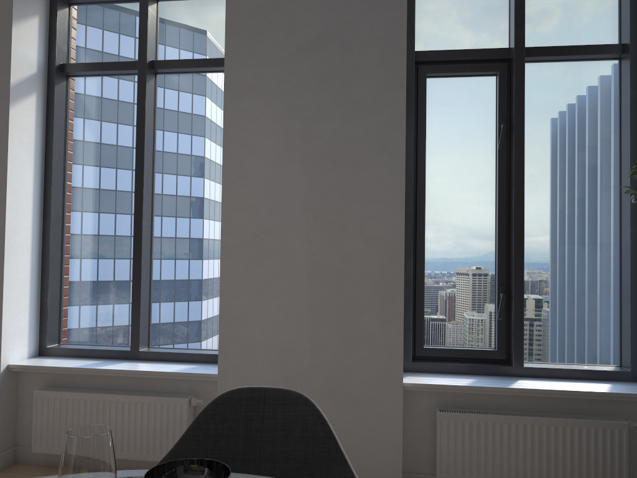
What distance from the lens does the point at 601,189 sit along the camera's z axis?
321 centimetres

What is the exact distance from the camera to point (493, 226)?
3287 millimetres

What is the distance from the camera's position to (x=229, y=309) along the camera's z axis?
3.01 meters

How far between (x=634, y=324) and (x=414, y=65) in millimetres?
1917

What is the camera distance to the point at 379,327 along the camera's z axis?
114 inches

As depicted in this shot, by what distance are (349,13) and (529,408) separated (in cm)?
232

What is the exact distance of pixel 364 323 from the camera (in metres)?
2.91

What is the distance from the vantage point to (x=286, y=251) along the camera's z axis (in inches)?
117

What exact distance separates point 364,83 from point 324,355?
4.81ft

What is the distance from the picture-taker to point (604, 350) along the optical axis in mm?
3178

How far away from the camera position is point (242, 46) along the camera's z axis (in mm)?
3055

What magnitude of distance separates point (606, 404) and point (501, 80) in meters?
1.89

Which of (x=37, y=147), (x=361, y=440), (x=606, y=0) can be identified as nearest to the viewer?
(x=361, y=440)

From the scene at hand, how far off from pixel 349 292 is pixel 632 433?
1.63m

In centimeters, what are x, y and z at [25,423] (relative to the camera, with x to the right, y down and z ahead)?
(-176, 111, 332)

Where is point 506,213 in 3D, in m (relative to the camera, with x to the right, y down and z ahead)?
(1.10, -0.15, 3.23)

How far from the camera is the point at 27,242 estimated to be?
11.2 feet

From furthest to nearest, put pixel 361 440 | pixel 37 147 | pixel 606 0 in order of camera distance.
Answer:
pixel 37 147
pixel 606 0
pixel 361 440

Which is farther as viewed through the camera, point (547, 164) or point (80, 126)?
point (80, 126)

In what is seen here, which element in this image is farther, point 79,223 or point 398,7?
point 79,223

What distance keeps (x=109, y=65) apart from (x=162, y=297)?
5.08ft

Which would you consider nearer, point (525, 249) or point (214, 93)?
point (525, 249)

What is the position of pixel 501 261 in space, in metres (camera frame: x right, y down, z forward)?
(1.07, 0.13, 3.23)
